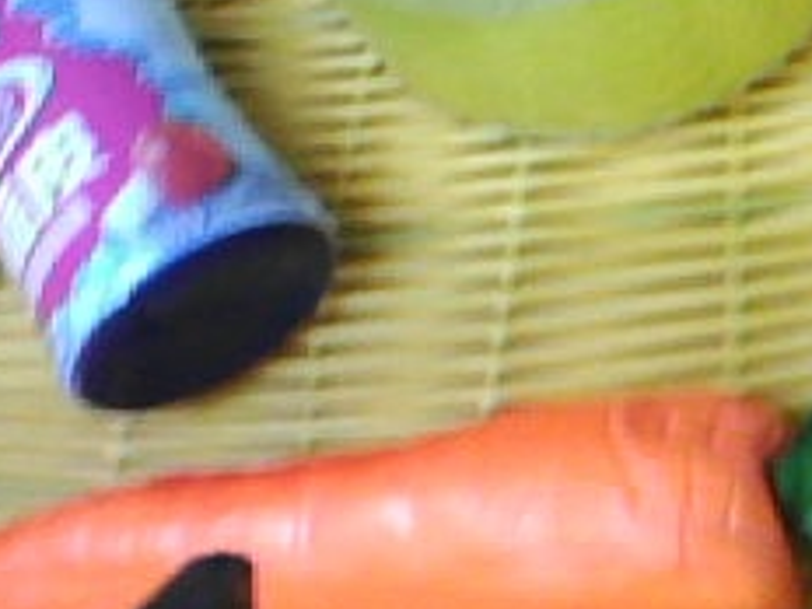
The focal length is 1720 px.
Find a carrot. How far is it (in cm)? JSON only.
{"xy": [593, 523], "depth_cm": 24.8}
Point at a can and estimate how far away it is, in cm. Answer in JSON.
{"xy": [166, 243], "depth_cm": 26.2}
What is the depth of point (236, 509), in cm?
26.3
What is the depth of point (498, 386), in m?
0.299
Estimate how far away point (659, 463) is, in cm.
25.0
